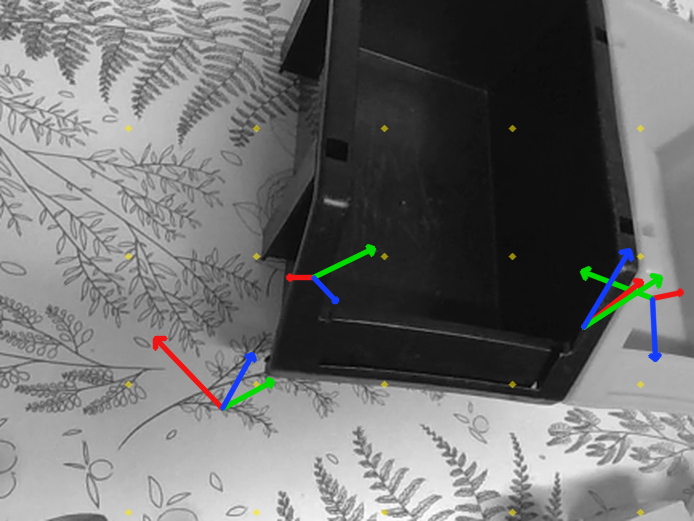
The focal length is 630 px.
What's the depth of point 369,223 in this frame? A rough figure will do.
27 cm.
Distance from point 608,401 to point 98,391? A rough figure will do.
19 cm.
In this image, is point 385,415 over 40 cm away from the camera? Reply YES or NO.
NO.
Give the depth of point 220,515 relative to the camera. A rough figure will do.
21 cm.
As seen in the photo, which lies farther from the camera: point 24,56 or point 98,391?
Point 24,56.
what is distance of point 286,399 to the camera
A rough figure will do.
23 cm.
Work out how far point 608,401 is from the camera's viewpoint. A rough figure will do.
25 cm.
